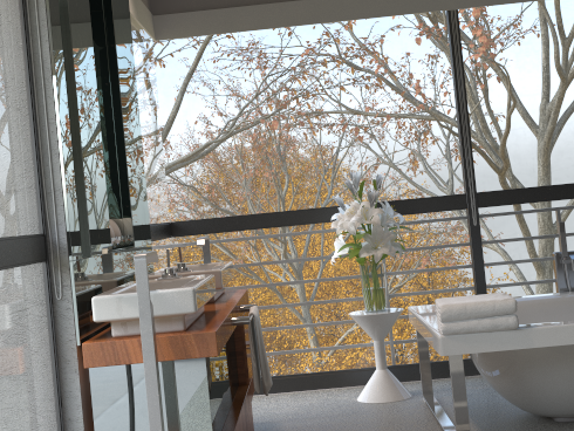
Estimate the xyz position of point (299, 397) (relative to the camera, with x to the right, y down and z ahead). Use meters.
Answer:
(0.07, 1.05, 6.05)

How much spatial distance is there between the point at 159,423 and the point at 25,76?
2445mm

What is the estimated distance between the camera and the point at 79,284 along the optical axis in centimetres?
356

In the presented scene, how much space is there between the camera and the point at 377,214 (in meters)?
5.61

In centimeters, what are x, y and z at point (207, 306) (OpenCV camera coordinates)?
(-34, 39, 445)

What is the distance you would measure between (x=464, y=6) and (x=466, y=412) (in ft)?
9.15

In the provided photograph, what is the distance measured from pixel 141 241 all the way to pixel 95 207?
3.27ft

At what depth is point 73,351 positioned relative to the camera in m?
3.49

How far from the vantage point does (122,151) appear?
466 centimetres

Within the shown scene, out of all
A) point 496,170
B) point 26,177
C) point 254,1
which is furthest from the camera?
point 496,170

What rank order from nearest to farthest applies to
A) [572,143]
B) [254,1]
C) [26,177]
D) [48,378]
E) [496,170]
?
[48,378], [26,177], [254,1], [572,143], [496,170]

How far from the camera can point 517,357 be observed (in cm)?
462

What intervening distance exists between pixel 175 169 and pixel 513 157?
38.8 ft

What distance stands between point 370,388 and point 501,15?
3630mm

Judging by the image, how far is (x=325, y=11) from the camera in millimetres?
6196

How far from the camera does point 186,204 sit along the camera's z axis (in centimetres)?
3611

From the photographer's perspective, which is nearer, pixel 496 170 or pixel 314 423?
pixel 314 423

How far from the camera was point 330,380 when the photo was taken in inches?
246

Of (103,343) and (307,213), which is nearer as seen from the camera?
(103,343)

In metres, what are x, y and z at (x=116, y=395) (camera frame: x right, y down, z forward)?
(-0.57, 0.60, 3.50)

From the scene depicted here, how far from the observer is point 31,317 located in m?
4.58

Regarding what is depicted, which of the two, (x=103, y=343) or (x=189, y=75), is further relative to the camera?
(x=189, y=75)

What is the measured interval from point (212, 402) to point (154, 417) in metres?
0.33
